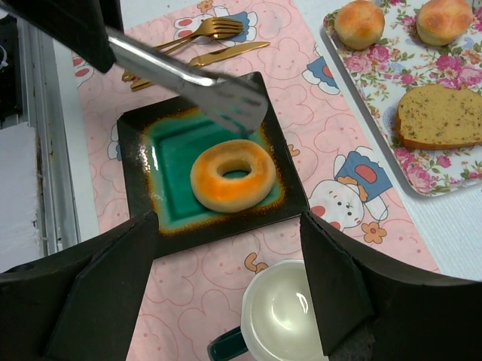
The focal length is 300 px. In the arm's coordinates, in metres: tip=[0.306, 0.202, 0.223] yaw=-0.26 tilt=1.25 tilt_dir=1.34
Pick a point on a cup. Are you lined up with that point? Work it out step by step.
Cup: pixel (279, 330)
Spot straight below the gripper: (253, 261)
Error right in the image ≈ 0.026 m
Error up in the image ≈ -0.062 m
Image right, in the arm's axes = (cos(yaw), sin(yaw)) = (cos(-0.26), sin(-0.26)) = (0.966, -0.257)
Image up, in the arm's axes = (-sin(yaw), cos(yaw)) = (0.257, 0.966)
Move = error right × image right + error up × image up = 0.026 × (0.966, -0.257) + (-0.062) × (0.257, 0.966) = (0.009, -0.067) m
Target = tip + move = (0.306, 0.202) + (0.009, -0.067) = (0.315, 0.135) m
Distance to move = √(0.009² + (-0.067)²) = 0.068 m
Lined up (within 0.02 m)? 0.068 ≥ 0.02, so no
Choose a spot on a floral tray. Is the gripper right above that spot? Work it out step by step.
Floral tray: pixel (397, 64)
Spot straight below the gripper: (253, 261)
Error right in the image ≈ 0.199 m
Error up in the image ≈ 0.258 m
Image right, in the arm's axes = (cos(yaw), sin(yaw)) = (cos(-0.26), sin(-0.26)) = (0.966, -0.257)
Image up, in the arm's axes = (-sin(yaw), cos(yaw)) = (0.257, 0.966)
Move = error right × image right + error up × image up = 0.199 × (0.966, -0.257) + 0.258 × (0.257, 0.966) = (0.259, 0.198) m
Target = tip + move = (0.306, 0.202) + (0.259, 0.198) = (0.565, 0.400) m
Distance to move = √(0.259² + 0.198²) = 0.326 m
Lined up (within 0.02 m)? 0.326 ≥ 0.02, so no
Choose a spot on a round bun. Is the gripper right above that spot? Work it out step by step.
Round bun: pixel (360, 19)
Spot straight below the gripper: (253, 261)
Error right in the image ≈ 0.147 m
Error up in the image ≈ 0.303 m
Image right, in the arm's axes = (cos(yaw), sin(yaw)) = (cos(-0.26), sin(-0.26)) = (0.966, -0.257)
Image up, in the arm's axes = (-sin(yaw), cos(yaw)) = (0.257, 0.966)
Move = error right × image right + error up × image up = 0.147 × (0.966, -0.257) + 0.303 × (0.257, 0.966) = (0.220, 0.255) m
Target = tip + move = (0.306, 0.202) + (0.220, 0.255) = (0.526, 0.457) m
Distance to move = √(0.220² + 0.255²) = 0.337 m
Lined up (within 0.02 m)? 0.337 ≥ 0.02, so no
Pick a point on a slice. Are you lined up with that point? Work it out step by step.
Slice: pixel (439, 116)
Spot straight below the gripper: (253, 261)
Error right in the image ≈ 0.222 m
Error up in the image ≈ 0.158 m
Image right, in the arm's axes = (cos(yaw), sin(yaw)) = (cos(-0.26), sin(-0.26)) = (0.966, -0.257)
Image up, in the arm's axes = (-sin(yaw), cos(yaw)) = (0.257, 0.966)
Move = error right × image right + error up × image up = 0.222 × (0.966, -0.257) + 0.158 × (0.257, 0.966) = (0.255, 0.096) m
Target = tip + move = (0.306, 0.202) + (0.255, 0.096) = (0.561, 0.298) m
Distance to move = √(0.255² + 0.096²) = 0.272 m
Lined up (within 0.02 m)? 0.272 ≥ 0.02, so no
